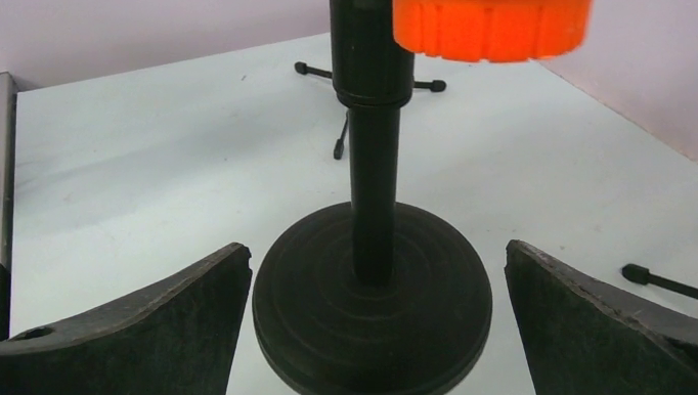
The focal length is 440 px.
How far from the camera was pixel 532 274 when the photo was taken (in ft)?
0.396

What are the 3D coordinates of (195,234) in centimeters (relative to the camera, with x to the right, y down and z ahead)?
(-14.4, 3.5, 42.6)

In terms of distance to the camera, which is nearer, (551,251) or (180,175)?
(551,251)

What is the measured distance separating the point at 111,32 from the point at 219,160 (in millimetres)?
320

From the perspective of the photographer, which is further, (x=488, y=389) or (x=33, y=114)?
(x=33, y=114)

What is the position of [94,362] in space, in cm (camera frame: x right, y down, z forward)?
(-3.9, 2.6, 7.0)

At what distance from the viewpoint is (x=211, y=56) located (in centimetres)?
67.7

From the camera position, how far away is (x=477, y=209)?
44.8 cm

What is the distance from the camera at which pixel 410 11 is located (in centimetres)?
7.1

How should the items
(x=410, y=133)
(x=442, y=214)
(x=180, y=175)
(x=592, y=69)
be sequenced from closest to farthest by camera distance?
(x=442, y=214)
(x=180, y=175)
(x=410, y=133)
(x=592, y=69)

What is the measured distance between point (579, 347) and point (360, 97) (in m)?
0.085

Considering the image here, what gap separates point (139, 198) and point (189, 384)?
402 mm

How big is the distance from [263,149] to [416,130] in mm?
186

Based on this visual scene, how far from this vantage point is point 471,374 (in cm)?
32.5

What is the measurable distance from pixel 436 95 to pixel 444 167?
6.03 inches

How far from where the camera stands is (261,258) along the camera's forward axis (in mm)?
406

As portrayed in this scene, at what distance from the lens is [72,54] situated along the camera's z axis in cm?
65.5

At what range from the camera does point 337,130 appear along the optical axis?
0.545 metres

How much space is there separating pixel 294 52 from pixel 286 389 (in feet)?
1.696

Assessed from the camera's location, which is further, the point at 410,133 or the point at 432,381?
the point at 410,133

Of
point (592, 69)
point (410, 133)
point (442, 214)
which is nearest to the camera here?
point (442, 214)

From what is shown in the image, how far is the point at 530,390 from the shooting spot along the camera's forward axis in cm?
31.5

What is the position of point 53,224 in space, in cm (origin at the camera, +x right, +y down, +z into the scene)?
(-28.2, 2.6, 43.8)
